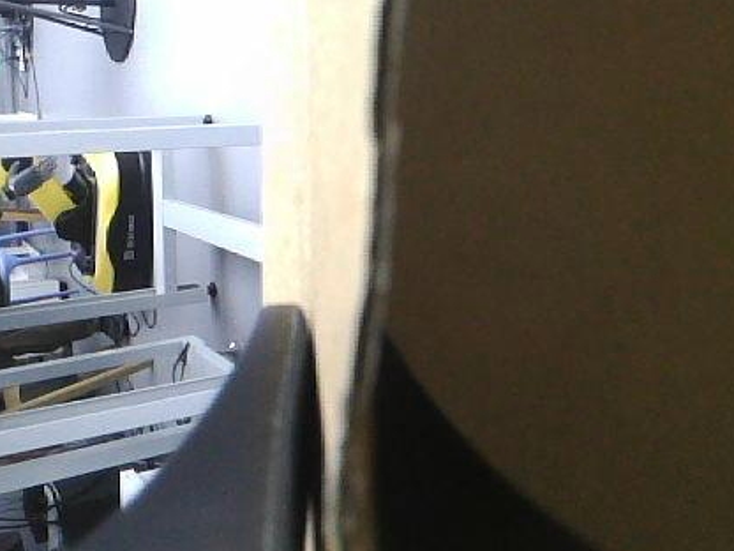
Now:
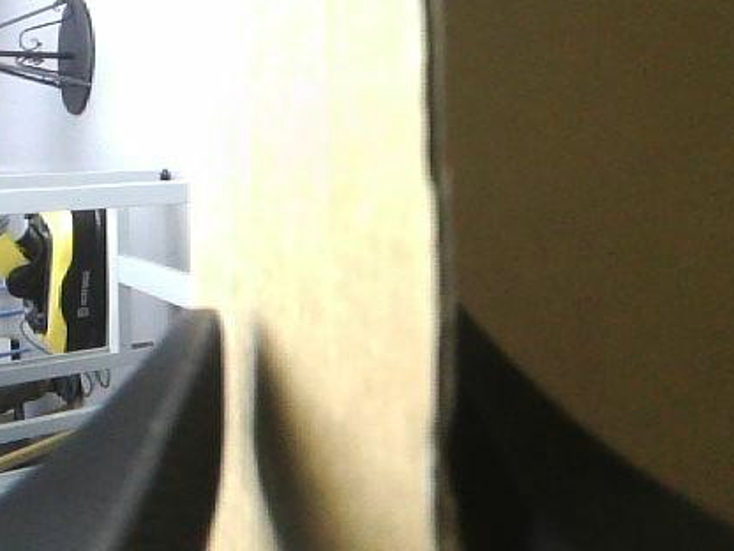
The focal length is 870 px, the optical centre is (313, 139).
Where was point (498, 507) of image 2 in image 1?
on the gripper
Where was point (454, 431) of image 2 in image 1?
on the gripper
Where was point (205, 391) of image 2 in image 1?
on the gripper
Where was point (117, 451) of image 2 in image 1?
on the gripper
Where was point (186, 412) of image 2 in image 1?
on the gripper
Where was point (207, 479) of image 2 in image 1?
on the gripper
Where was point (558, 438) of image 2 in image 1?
on the gripper
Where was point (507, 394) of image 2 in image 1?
on the gripper
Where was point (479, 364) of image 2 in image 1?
on the gripper
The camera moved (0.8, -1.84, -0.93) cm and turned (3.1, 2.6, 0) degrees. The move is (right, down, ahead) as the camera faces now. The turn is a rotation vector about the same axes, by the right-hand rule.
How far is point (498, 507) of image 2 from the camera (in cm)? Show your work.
Same point in image 1: it moves with the camera, so can't triangulate
Depth ≈ 7.7 cm
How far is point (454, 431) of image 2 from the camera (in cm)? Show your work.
Same point in image 1: it moves with the camera, so can't triangulate
Depth ≈ 8.9 cm
